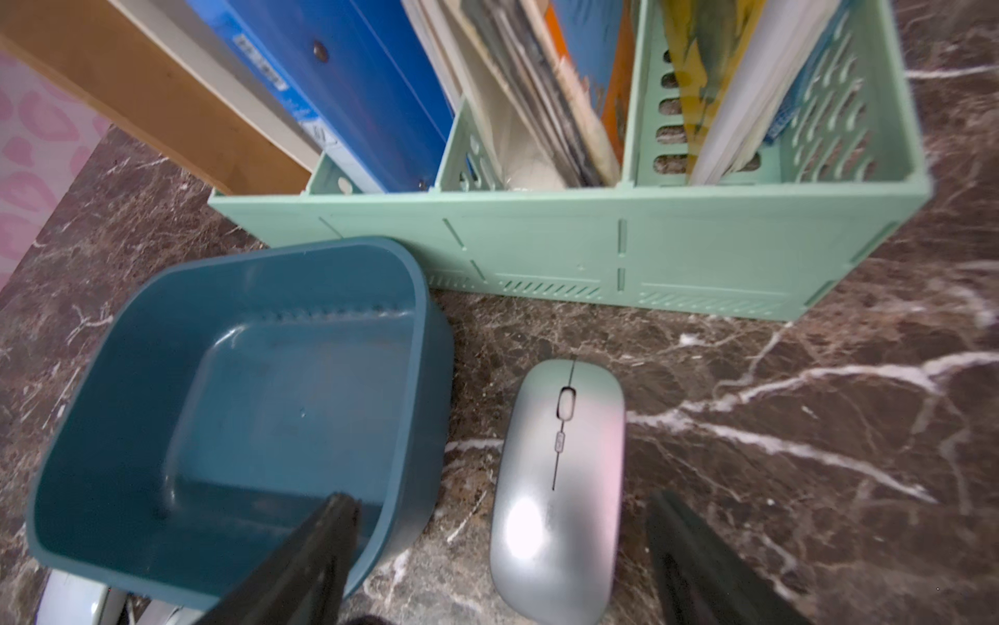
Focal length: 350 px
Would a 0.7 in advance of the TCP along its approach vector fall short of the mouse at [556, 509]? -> yes
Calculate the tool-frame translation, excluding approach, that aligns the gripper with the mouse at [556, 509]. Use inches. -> right 1.0 in / down 2.1 in
